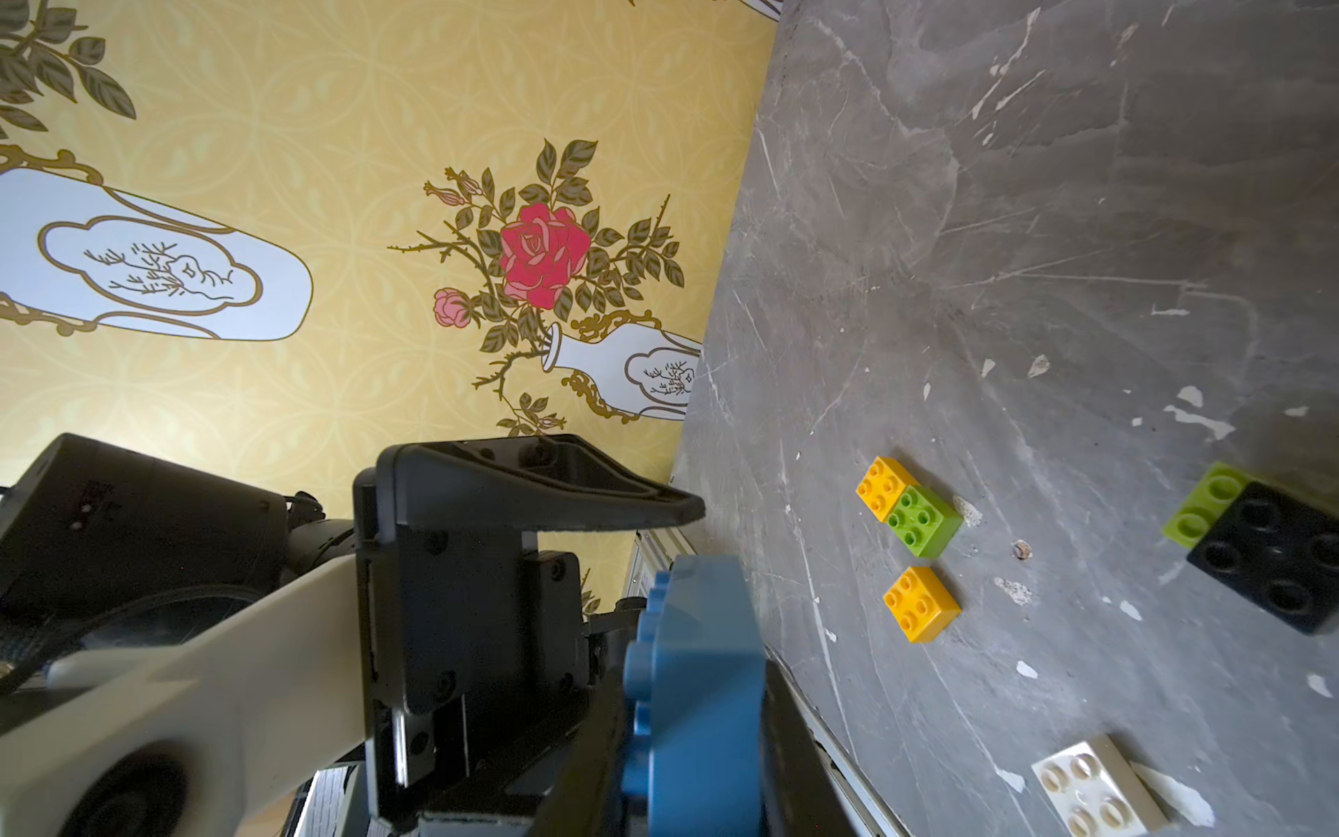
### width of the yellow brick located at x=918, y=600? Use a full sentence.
The estimated width of the yellow brick located at x=918, y=600 is 0.035 meters.

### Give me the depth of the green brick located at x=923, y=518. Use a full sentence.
From where the picture was taken, the green brick located at x=923, y=518 is about 0.296 meters away.

